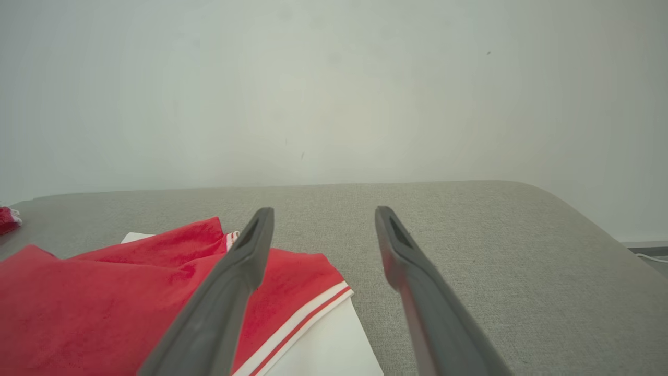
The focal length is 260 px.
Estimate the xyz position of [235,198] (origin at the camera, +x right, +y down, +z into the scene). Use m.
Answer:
(-0.156, 0.018, 0.412)

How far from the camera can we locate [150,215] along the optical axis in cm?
37.2

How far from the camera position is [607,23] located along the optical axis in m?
0.425

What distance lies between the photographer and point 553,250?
0.285 metres

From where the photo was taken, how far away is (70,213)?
0.398 m

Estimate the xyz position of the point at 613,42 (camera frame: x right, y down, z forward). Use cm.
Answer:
(51.6, -26.8, 43.7)

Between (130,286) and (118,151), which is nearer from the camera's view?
(130,286)

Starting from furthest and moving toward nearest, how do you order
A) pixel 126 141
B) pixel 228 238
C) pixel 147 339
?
pixel 126 141, pixel 228 238, pixel 147 339

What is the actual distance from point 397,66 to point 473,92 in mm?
159

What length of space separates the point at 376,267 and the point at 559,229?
0.253 m

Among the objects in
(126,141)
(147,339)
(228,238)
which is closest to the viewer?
(147,339)

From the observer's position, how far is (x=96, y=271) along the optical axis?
0.579 ft

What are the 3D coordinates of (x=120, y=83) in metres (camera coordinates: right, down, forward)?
(-0.449, -0.219, 0.528)

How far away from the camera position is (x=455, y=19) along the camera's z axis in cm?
44.4

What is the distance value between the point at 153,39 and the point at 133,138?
0.232 meters

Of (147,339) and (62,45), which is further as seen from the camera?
(62,45)

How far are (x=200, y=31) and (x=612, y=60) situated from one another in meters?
0.780

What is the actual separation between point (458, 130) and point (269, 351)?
0.521 metres

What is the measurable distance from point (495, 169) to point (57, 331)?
2.277 feet

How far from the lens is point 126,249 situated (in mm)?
244

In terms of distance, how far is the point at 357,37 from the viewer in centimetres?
46.7

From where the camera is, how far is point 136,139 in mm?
586
